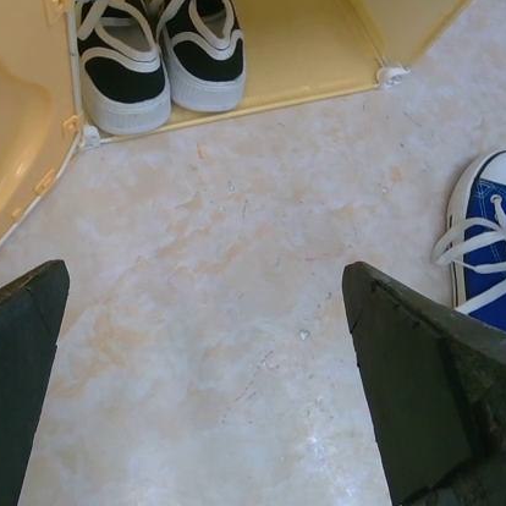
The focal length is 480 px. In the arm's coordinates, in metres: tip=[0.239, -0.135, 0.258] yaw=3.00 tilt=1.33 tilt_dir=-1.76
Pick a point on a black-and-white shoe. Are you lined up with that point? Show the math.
Black-and-white shoe: pixel (198, 29)
Going straight down, the gripper lands at: (155, 376)
Error right in the picture ≈ 0.018 m
Error up in the picture ≈ 0.270 m
Picture right, in the arm's axes = (cos(yaw), sin(yaw)) = (cos(3.00), sin(3.00)) = (-0.990, 0.141)
Picture up, in the arm's axes = (-sin(yaw), cos(yaw)) = (-0.141, -0.990)
Move = error right × picture right + error up × picture up = 0.018 × (-0.990, 0.141) + 0.270 × (-0.141, -0.990) = (-0.056, -0.265) m
Goal = tip + move = (0.239, -0.135) + (-0.056, -0.265) = (0.183, -0.400) m
Length of the move = √((-0.056)² + (-0.265)²) = 0.271 m
Lined up (within 0.02 m)? 0.271 ≥ 0.02, so no
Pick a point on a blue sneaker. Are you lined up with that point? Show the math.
Blue sneaker: pixel (505, 221)
Going straight down, the gripper lands at: (155, 376)
Error right in the picture ≈ 0.311 m
Error up in the picture ≈ 0.136 m
Picture right, in the arm's axes = (cos(yaw), sin(yaw)) = (cos(3.00), sin(3.00)) = (-0.990, 0.141)
Picture up, in the arm's axes = (-sin(yaw), cos(yaw)) = (-0.141, -0.990)
Move = error right × picture right + error up × picture up = 0.311 × (-0.990, 0.141) + 0.136 × (-0.141, -0.990) = (-0.327, -0.091) m
Goal = tip + move = (0.239, -0.135) + (-0.327, -0.091) = (-0.088, -0.226) m
Length of the move = √((-0.327)² + (-0.091)²) = 0.339 m
Lined up (within 0.02 m)? 0.339 ≥ 0.02, so no
